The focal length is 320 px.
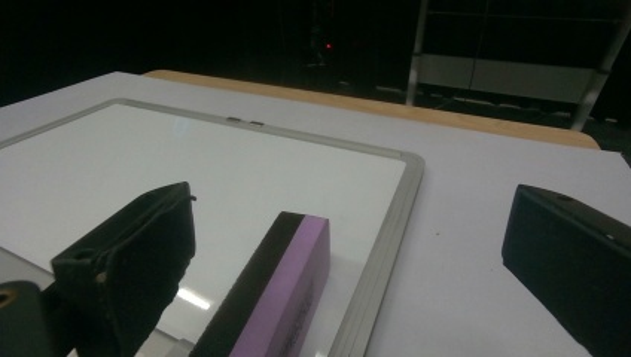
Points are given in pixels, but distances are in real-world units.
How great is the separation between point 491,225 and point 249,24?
1544 millimetres

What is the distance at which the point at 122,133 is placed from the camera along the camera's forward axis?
38.9 centimetres

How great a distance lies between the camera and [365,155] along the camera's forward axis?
13.14 inches

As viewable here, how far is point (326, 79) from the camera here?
2.150m

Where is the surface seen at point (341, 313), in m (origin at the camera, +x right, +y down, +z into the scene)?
(0.016, 0.080, 0.191)

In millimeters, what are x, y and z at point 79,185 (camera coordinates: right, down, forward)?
(-221, 7, 302)

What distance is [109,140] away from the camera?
1.226ft

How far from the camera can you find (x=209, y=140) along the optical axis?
14.41 inches

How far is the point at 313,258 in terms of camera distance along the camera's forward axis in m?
0.167

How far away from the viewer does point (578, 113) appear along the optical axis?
4.712 feet

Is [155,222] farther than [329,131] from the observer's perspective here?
No

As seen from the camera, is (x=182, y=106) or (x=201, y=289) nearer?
(x=201, y=289)

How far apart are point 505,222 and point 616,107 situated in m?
1.870

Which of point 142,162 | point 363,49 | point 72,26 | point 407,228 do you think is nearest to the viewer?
point 407,228

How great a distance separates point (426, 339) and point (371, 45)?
1.973 m

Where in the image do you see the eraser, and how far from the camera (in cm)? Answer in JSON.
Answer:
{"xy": [287, 290], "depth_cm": 14.3}

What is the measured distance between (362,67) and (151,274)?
6.930 feet

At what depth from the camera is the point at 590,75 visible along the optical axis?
137.4cm
